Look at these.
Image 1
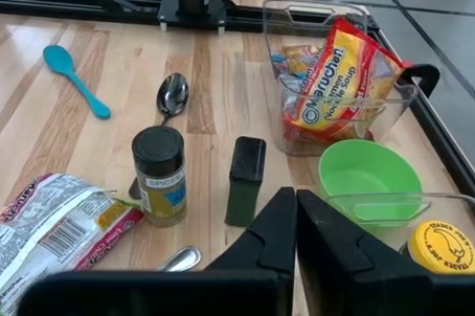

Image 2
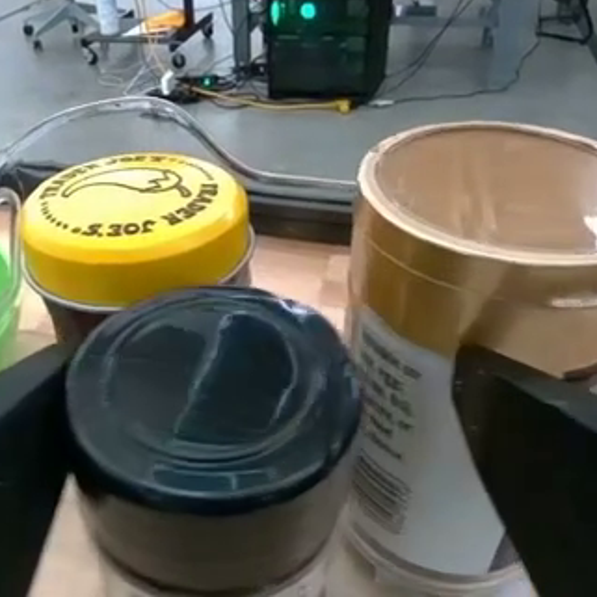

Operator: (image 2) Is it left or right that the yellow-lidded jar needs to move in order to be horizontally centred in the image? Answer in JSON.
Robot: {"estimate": "right"}
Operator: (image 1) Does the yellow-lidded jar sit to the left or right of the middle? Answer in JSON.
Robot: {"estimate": "right"}
